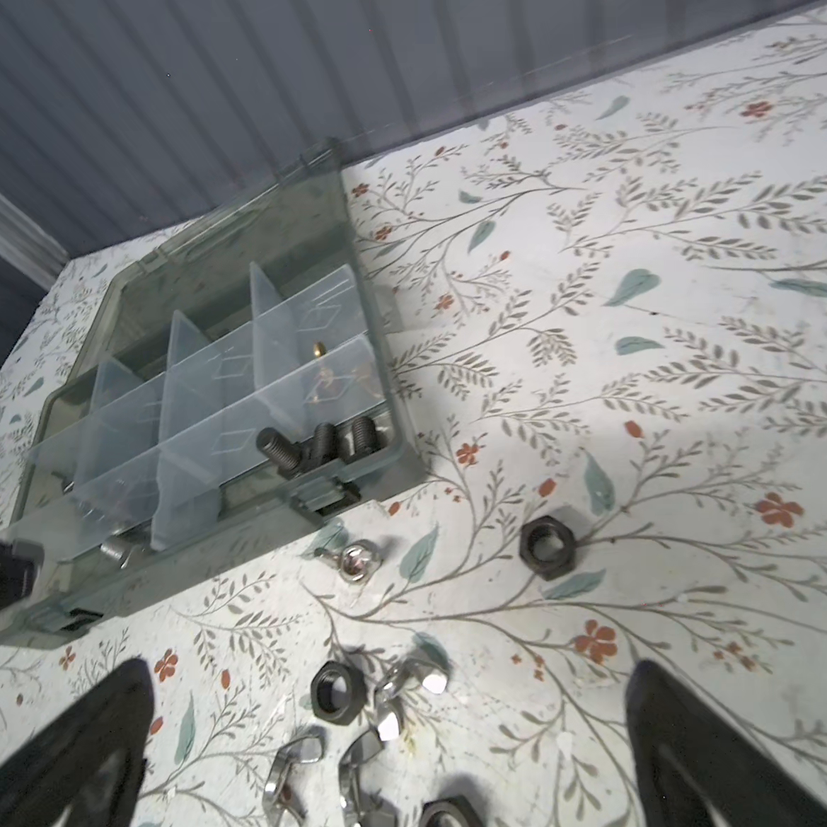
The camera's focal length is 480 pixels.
**Question:** 6 cm forward along the gripper axis — would that still leave it short of the black nut near [544, 538]? (yes/no)
**Answer:** Yes

**Question:** How far do I need to slide sideways to line up with the black nut near [544, 538]?
**Answer:** About 7.2 cm right, I think.

